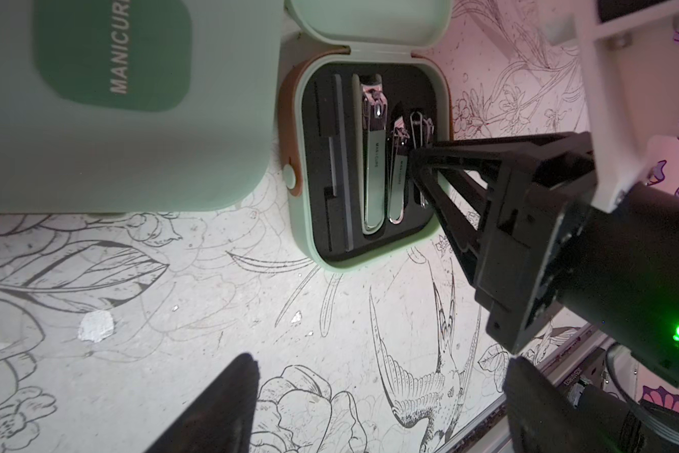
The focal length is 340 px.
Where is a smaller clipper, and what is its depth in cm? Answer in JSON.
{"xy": [399, 134], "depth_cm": 20.4}
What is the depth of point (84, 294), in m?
0.13
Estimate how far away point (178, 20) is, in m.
0.12
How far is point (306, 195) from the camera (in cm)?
16.7
